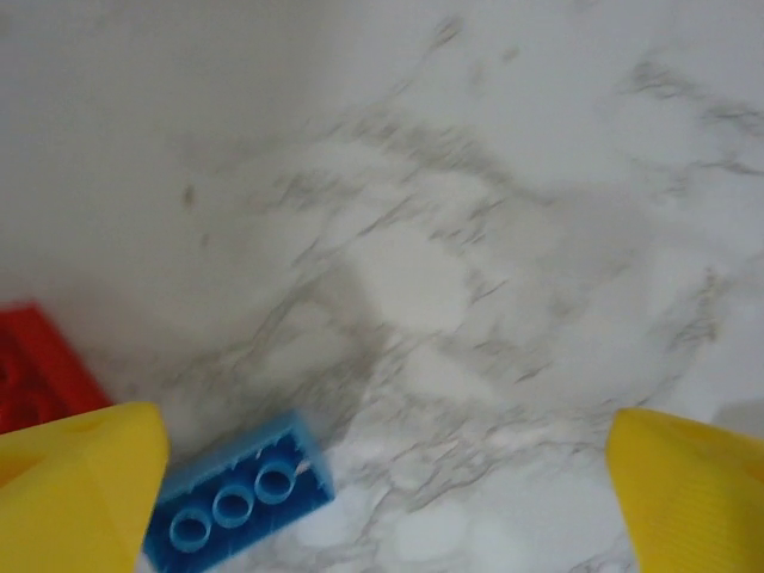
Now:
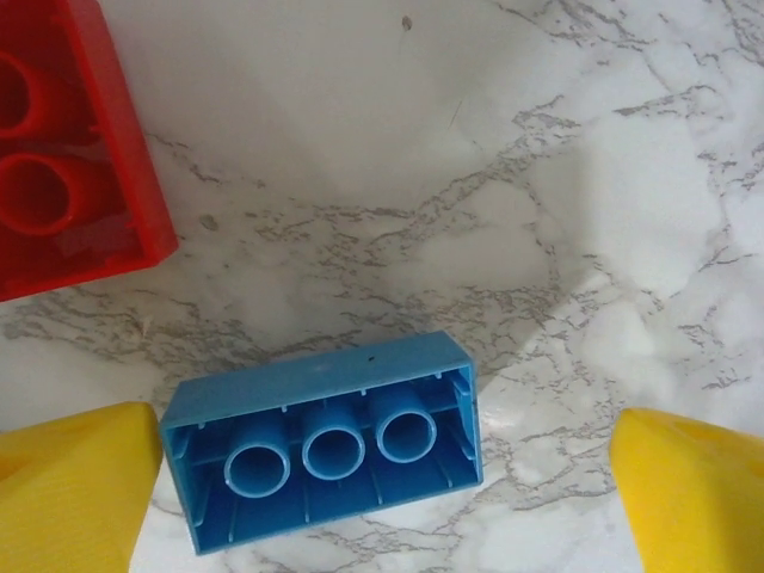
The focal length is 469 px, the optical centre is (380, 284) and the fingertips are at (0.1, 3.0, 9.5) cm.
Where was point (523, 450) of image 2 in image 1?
[395, 467]
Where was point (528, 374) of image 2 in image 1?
[374, 414]
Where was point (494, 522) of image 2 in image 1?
[398, 524]
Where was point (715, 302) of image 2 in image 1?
[495, 321]
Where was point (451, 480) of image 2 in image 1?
[314, 502]
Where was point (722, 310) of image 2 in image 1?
[502, 326]
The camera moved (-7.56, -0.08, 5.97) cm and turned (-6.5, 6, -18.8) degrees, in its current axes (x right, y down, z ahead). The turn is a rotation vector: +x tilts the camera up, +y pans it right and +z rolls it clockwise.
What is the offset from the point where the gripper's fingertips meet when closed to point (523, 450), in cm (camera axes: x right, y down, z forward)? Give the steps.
Same point in image 1: (395, 467)
Lens distortion: small
Without the rotation = (395, 467) rotated by (6.5, -6, 18.8) degrees = (297, 398)
Disparity in x = 297 - 523 = -226 px
Pixels from centre = 297 - 380 = -83 px
Depth = (focal length × move right - pixels from centre × move ahead) / disparity = (469 × (-7.56) - (-83) × 5.97) / (-226) = (-3545.64 - (-495.51)) / (-226) = -3050.13 / (-226) = 13.5 cm
Right of the camera = (x - centre x) × depth / focal length = (523 - 380) × 13.5 / 469 = 4.1 cm
Down from the camera = (y - centre y) × depth / focal length = (450 - 284) × 13.5 / 469 = 4.8 cm
Offset = (right, down, depth) - fingertips = (4.1, 4.8, 13.5) - (0.1, 3.0, 9.5) = (4.0, 1.8, 4.0) cm
Between the fingers? no
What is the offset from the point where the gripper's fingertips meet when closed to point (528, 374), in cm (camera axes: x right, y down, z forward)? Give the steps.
Same point in image 1: (374, 414)
Lens distortion: small
Without the rotation = (374, 414) rotated by (6.5, -6, 18.8) degrees = (294, 344)
Disparity in x = 294 - 528 = -234 px
Pixels from centre = 294 - 380 = -86 px
Depth = (focal length × move right - pixels from centre × move ahead) / disparity = (469 × (-7.56) - (-86) × 5.97) / (-234) = (-3545.64 - (-513.42)) / (-234) = -3032.22 / (-234) = 13.0 cm
Right of the camera = (x - centre x) × depth / focal length = (528 - 380) × 13.0 / 469 = 4.1 cm
Down from the camera = (y - centre y) × depth / focal length = (374 - 284) × 13.0 / 469 = 2.5 cm
Offset = (right, down, depth) - fingertips = (4.1, 2.5, 13.0) - (0.1, 3.0, 9.5) = (4.0, -0.5, 3.5) cm
Between the fingers? no
